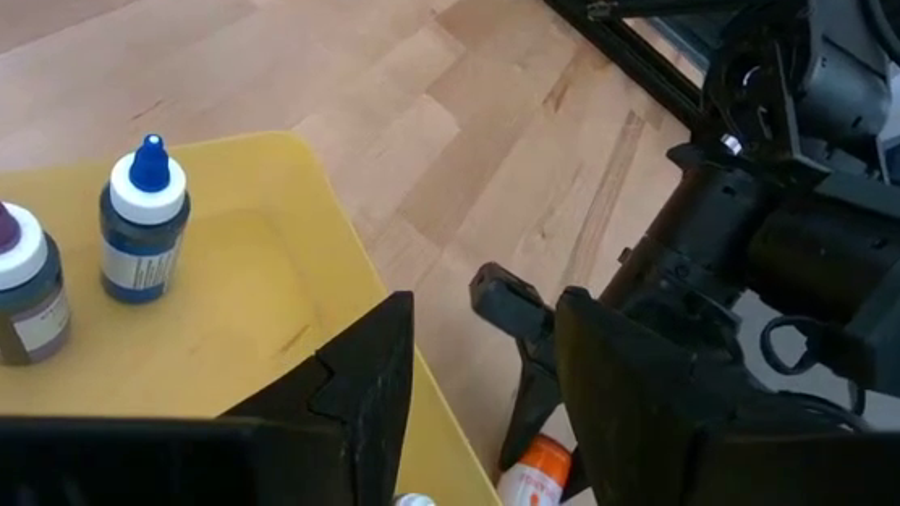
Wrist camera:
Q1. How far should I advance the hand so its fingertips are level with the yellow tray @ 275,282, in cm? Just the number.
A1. 18.6

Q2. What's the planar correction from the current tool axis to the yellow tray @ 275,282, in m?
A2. left: 0.097 / down: 0.087

